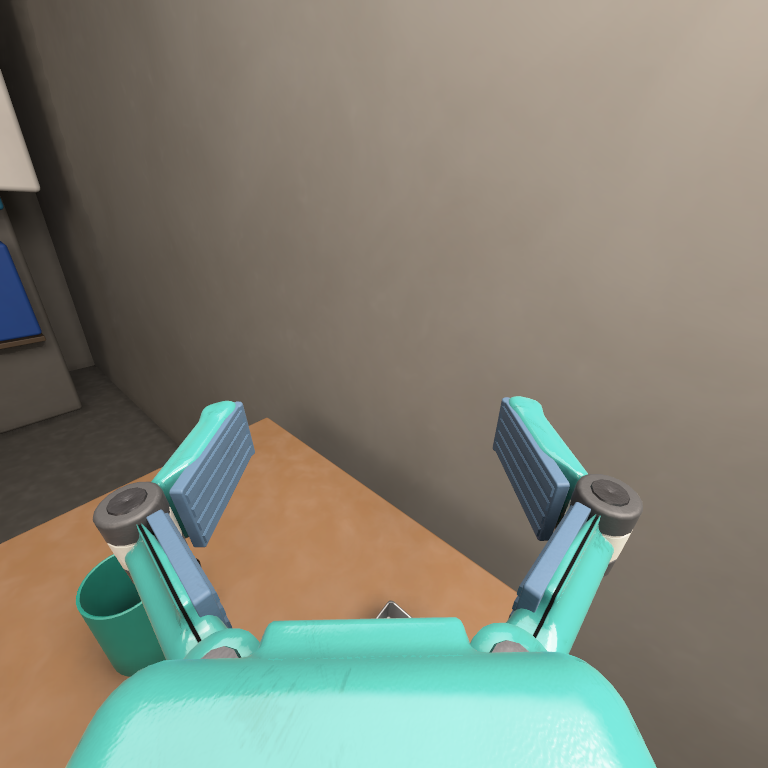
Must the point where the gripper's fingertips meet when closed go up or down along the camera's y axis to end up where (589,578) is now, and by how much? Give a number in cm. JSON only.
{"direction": "down", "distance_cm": 2.8}

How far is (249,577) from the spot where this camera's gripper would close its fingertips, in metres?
0.418

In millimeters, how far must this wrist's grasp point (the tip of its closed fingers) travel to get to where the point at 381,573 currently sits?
407

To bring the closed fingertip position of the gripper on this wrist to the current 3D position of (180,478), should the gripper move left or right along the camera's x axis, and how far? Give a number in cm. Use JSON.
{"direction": "left", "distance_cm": 5.2}

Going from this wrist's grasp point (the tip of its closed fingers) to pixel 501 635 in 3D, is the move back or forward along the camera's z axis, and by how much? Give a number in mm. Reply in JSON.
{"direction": "back", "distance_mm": 75}

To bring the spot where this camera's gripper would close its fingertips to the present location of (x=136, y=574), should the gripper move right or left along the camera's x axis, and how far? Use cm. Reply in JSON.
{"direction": "left", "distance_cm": 5.3}

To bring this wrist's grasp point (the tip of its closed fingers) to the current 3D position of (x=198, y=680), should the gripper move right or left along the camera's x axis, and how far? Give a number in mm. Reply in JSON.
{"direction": "left", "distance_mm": 20}

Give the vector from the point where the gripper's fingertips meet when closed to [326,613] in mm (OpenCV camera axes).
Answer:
(-65, 260, 279)

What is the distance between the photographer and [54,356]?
5.502 feet

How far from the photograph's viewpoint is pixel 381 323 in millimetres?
649

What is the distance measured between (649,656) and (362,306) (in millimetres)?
748

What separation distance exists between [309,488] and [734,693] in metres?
0.674

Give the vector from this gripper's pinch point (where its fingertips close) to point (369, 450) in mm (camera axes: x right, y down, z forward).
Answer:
(-29, 139, 664)

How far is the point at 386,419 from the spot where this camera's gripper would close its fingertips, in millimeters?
596

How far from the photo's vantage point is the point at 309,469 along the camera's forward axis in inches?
24.15

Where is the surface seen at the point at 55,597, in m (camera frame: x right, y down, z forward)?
(-0.378, 0.246, 0.397)

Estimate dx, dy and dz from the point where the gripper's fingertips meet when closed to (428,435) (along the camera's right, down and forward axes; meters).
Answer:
(0.091, 0.085, 0.536)

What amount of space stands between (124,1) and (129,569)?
50.66 inches

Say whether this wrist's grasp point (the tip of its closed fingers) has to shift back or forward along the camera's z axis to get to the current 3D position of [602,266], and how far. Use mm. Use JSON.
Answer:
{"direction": "forward", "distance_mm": 275}

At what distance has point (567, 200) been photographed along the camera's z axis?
0.410 metres
